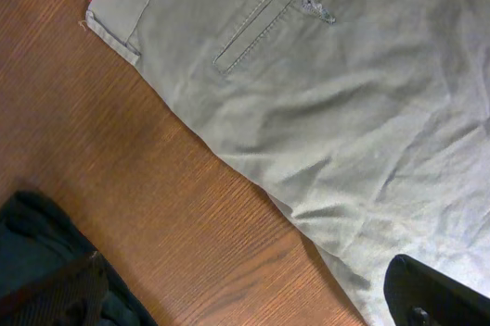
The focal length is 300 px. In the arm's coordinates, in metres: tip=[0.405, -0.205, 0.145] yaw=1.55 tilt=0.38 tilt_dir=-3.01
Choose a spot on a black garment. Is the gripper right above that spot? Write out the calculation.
Black garment: at (30, 242)
Where the gripper would land: (257, 191)
Offset right in the image ≈ -0.200 m
Offset up in the image ≈ -0.050 m
Image right, in the arm's axes = (cos(yaw), sin(yaw)) = (cos(1.55), sin(1.55)) = (0.021, 1.000)
Image up, in the arm's axes = (-sin(yaw), cos(yaw)) = (-1.000, 0.021)
Move = offset right × image right + offset up × image up = -0.200 × (0.021, 1.000) + (-0.050) × (-1.000, 0.021) = (0.046, -0.201) m
Goal = tip + move = (0.405, -0.205) + (0.046, -0.201) = (0.451, -0.406) m
Length of the move = √(0.046² + (-0.201)²) = 0.206 m
Lined up (within 0.02 m)? 0.206 ≥ 0.02, so no
